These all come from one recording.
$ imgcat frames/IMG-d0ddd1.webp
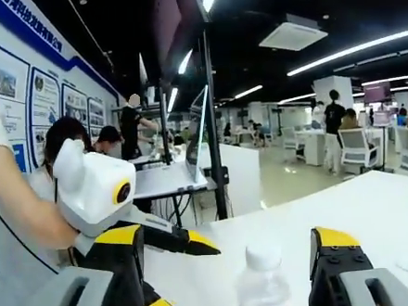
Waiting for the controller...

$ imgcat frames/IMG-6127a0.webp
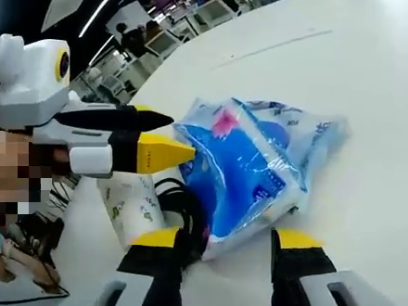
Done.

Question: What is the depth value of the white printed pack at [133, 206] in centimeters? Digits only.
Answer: 17.1

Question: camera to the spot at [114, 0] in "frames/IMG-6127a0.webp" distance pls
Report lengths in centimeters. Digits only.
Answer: 358.5

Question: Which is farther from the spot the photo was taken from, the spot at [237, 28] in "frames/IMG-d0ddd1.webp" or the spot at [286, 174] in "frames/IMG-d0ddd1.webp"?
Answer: spot at [286, 174] in "frames/IMG-d0ddd1.webp"

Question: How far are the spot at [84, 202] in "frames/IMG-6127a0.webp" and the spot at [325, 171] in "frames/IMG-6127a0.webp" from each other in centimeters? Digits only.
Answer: 50.6

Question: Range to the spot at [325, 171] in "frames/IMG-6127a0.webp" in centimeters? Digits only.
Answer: 14.4

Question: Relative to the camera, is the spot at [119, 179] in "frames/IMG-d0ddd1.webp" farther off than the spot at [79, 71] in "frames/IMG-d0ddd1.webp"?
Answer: No

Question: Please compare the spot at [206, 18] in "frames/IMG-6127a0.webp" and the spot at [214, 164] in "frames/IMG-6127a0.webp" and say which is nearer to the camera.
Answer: spot at [214, 164] in "frames/IMG-6127a0.webp"

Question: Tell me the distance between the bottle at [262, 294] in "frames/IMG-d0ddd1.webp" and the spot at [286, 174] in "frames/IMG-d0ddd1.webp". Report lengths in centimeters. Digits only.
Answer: 366.4

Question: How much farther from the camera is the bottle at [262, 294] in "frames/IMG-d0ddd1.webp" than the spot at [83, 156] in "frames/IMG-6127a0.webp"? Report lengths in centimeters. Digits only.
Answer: 4.3

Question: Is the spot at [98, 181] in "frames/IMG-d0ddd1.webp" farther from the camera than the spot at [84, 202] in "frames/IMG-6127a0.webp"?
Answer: No

